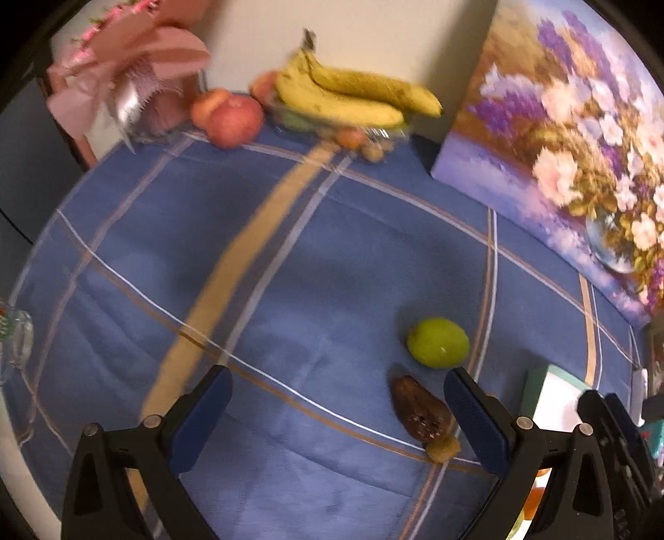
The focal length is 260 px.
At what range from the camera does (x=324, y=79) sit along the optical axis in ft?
0.783

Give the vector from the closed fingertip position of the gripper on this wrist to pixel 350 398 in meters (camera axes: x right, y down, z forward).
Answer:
(0.011, 0.044, 0.047)

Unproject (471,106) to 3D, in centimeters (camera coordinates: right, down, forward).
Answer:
(15.0, -20.4, 19.7)

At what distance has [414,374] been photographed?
0.188m

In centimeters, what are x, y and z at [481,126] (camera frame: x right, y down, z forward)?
(16.5, -18.7, 20.9)

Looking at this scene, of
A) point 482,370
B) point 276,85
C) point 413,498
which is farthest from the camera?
point 276,85

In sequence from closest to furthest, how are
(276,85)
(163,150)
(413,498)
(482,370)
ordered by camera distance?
(413,498)
(482,370)
(276,85)
(163,150)

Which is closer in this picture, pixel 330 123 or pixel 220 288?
pixel 220 288

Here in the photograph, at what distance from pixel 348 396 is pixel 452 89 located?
39.2cm

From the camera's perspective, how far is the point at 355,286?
21.2cm

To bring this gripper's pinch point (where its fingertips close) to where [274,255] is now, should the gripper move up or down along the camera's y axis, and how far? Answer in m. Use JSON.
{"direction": "up", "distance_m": 0.066}

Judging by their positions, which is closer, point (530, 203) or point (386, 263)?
point (386, 263)

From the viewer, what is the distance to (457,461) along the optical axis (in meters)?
0.162

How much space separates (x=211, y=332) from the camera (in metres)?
0.184

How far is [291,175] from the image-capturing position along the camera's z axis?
0.257 m

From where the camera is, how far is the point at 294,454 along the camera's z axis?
157 mm

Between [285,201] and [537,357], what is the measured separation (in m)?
0.310

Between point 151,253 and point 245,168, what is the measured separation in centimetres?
14.3

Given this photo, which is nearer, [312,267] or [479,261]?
[312,267]

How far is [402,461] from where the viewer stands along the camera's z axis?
0.161 m

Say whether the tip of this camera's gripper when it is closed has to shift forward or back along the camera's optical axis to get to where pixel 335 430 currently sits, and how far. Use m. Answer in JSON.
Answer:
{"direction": "forward", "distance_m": 0.037}

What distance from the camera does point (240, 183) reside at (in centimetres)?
24.7

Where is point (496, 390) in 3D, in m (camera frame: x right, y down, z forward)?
(0.148, 0.091, 0.187)

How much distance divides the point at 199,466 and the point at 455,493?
21.1cm

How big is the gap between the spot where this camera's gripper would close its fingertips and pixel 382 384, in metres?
0.073

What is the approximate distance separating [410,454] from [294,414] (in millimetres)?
96

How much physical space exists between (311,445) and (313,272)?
0.138m
